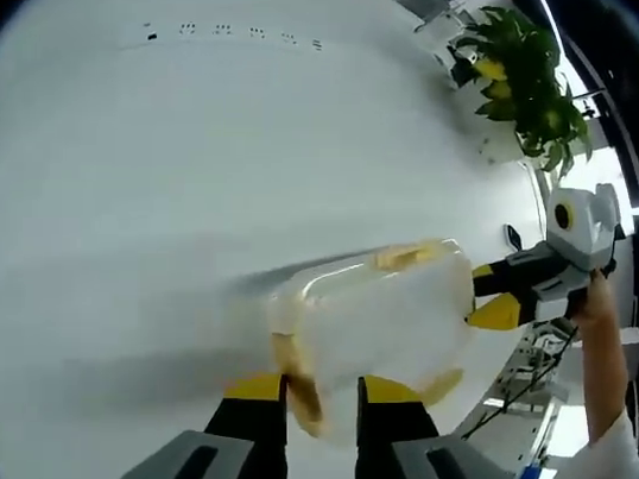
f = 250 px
As the crow flies, the latch located at (x=296, y=376) to point (x=329, y=62) is 0.34 m.
From the viewpoint of this photo, the latch located at (x=296, y=376) is 0.10 m away.
The image puts point (x=329, y=62) at a depth of 0.27 m.
